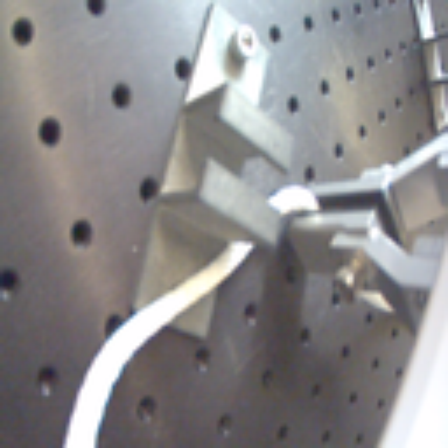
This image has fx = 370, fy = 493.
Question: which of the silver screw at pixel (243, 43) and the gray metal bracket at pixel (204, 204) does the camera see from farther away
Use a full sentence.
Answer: Measured from the camera, the farther of the silver screw at pixel (243, 43) and the gray metal bracket at pixel (204, 204) is the silver screw.

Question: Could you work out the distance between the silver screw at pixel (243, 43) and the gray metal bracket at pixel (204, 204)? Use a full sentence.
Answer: Measured in 3D, the distance from the silver screw at pixel (243, 43) to the gray metal bracket at pixel (204, 204) is 0.059 m.

